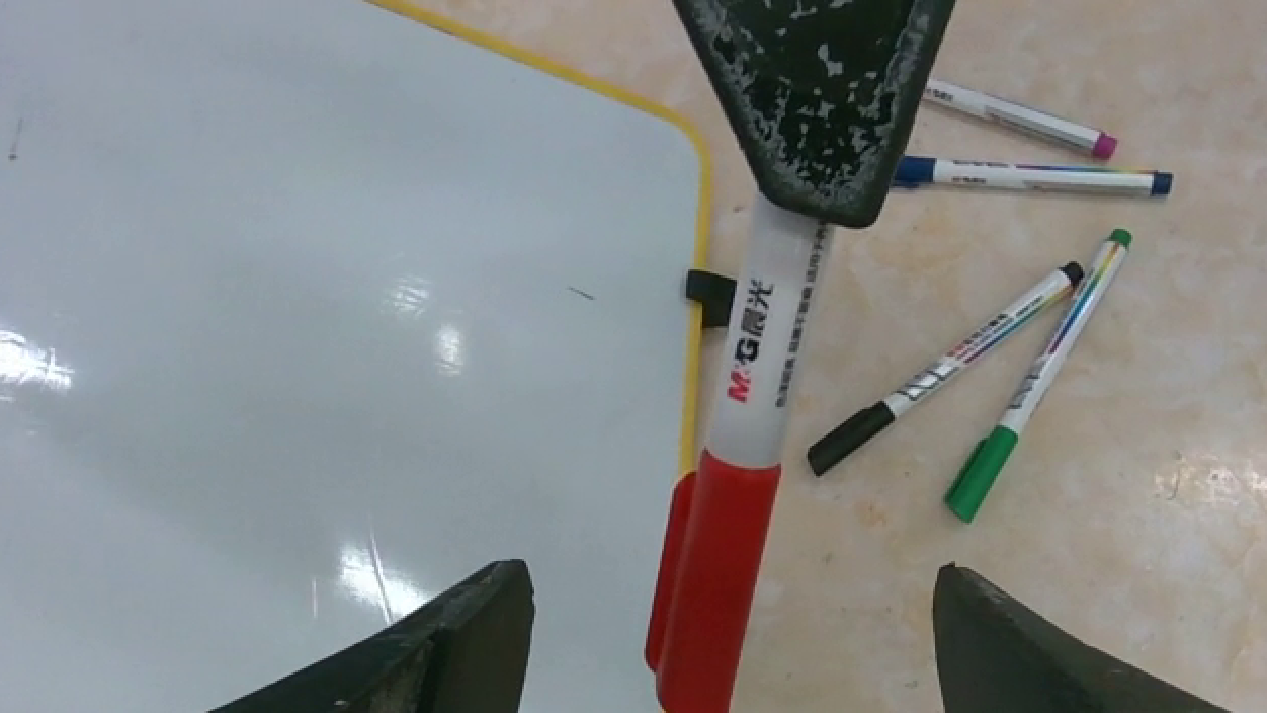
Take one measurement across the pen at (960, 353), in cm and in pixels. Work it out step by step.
Actual size ≈ 14.1 cm
Edge pixels: (810, 464), (1080, 267)
Size in pixels = √((1080 - 810)² + (464 - 267)²) = 334 px
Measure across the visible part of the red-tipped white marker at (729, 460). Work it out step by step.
Actual size ≈ 1.0 cm
Edge pixels: (701, 454), (780, 471)
Size in pixels = √((780 - 701)² + (471 - 454)²) = 81 px
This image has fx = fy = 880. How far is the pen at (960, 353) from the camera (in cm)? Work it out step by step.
Depth = focal length × actual size / size in pixels = 880 × 14.1 / 334 = 37.1 cm
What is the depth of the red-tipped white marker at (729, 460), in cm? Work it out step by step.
Depth = focal length × actual size / size in pixels = 880 × 1.0 / 81 = 10.9 cm
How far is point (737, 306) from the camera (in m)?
0.103
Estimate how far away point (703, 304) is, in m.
0.397
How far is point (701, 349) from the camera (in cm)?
40.6
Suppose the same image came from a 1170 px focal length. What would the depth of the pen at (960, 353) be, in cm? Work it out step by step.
Depth = focal length × actual size / size in pixels = 1170 × 14.1 / 334 = 49.4 cm
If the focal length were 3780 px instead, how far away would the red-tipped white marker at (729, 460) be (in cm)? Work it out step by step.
Depth = focal length × actual size / size in pixels = 3780 × 1.0 / 81 = 46.7 cm
